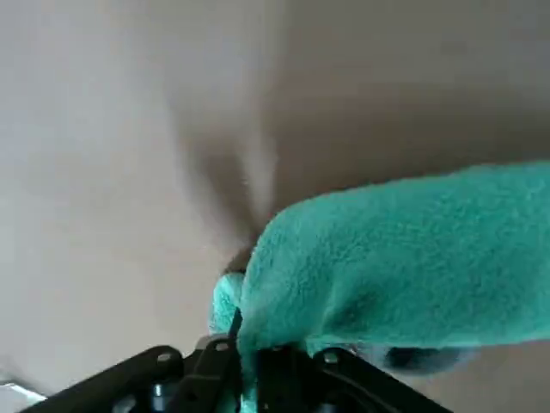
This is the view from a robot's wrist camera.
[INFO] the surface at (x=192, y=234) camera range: 15.6 centimeters
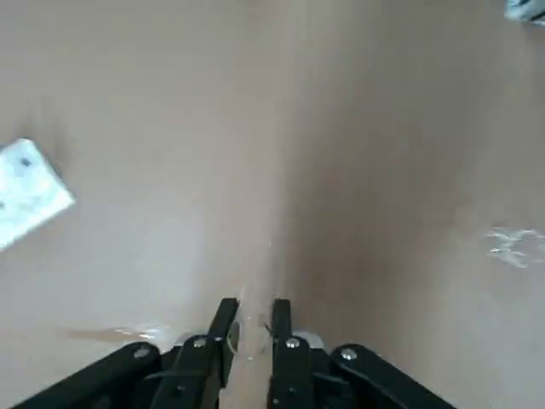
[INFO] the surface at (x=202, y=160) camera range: 44.9 centimeters
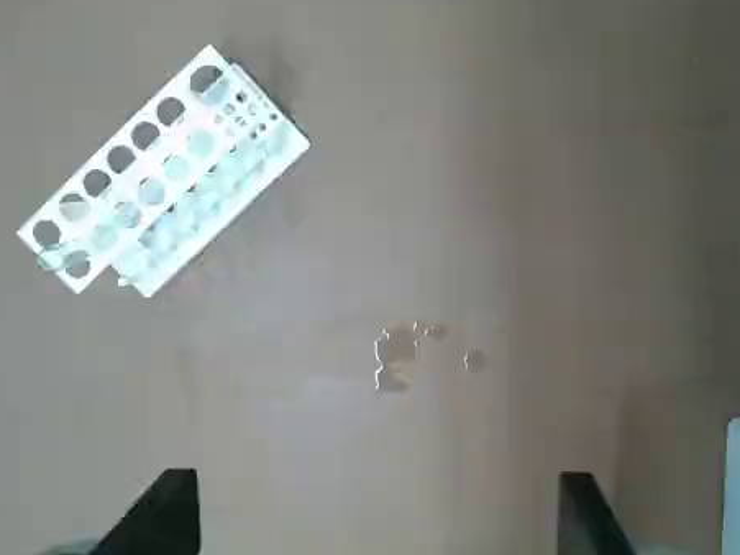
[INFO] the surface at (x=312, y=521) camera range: 67.5 centimeters
